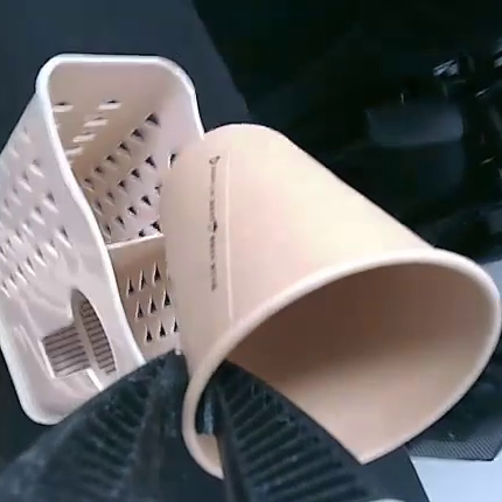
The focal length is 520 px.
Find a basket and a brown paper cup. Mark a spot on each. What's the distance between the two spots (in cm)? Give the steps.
Basket: pixel (60, 232), depth ≈ 22.7 cm
Brown paper cup: pixel (304, 286), depth ≈ 10.7 cm
Offset across the image ≈ 9.4 cm
Depth offset = 22.7 - 10.7 = 12.0 cm
Distance = √(offset across the image² + depth offset²) = √(9.4² + 12.0²) = 15.2 cm
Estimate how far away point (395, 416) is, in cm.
15.9
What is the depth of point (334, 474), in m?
0.09
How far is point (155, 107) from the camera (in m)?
0.27
